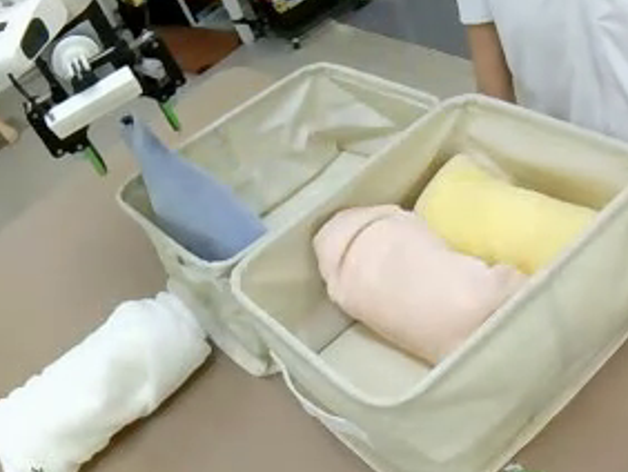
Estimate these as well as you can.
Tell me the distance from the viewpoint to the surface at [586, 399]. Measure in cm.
about 58.4cm
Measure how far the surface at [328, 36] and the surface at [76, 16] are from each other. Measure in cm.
about 268.1cm
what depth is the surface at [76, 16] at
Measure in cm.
about 62.0cm
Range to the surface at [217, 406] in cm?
about 72.4cm
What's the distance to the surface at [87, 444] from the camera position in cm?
about 69.6cm
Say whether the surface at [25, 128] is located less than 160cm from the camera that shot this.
no
